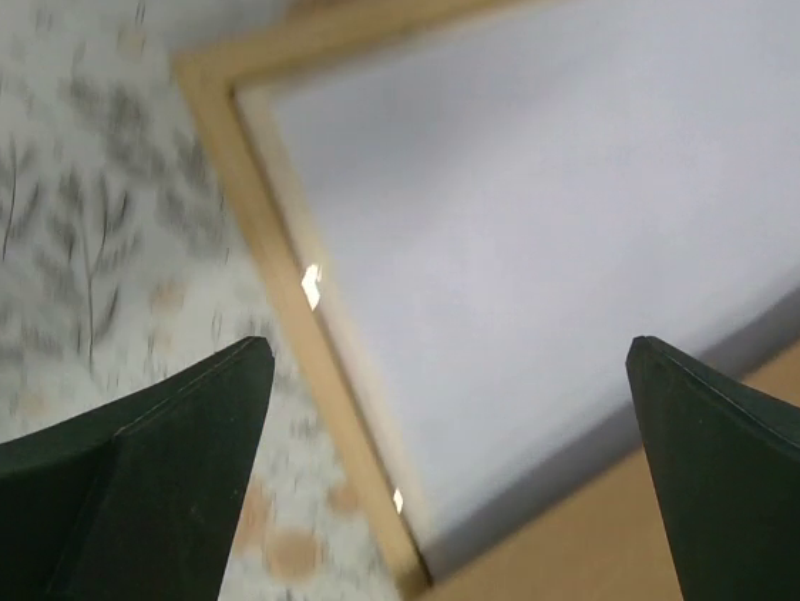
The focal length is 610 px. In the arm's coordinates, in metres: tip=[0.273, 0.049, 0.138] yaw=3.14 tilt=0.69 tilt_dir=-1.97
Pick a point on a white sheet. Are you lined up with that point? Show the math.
White sheet: at (597, 202)
Going straight down, the gripper lands at: (366, 240)
Gap right in the image ≈ 0.113 m
Gap up in the image ≈ 0.012 m
Image right, in the arm's axes = (cos(yaw), sin(yaw)) = (cos(3.14), sin(3.14)) = (-1.000, 0.002)
Image up, in the arm's axes = (-sin(yaw), cos(yaw)) = (-0.002, -1.000)
Move = gap right × image right + gap up × image up = 0.113 × (-1.000, 0.002) + 0.012 × (-0.002, -1.000) = (-0.113, -0.012) m
Target = tip + move = (0.273, 0.049) + (-0.113, -0.012) = (0.160, 0.037) m
Distance to move = √((-0.113)² + (-0.012)²) = 0.114 m
Lined up (within 0.02 m)? 0.114 ≥ 0.02, so no
